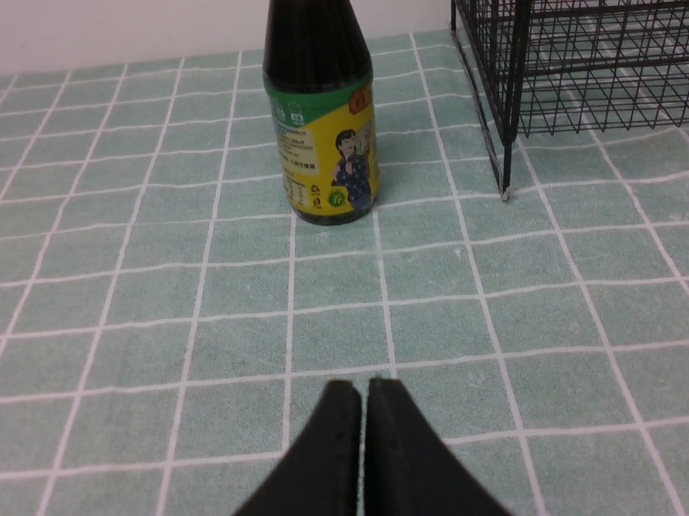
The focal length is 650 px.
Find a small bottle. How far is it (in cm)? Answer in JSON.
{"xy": [315, 52], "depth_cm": 30.9}
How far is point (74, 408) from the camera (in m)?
0.29
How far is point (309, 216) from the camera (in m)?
0.37
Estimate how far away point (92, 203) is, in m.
0.41
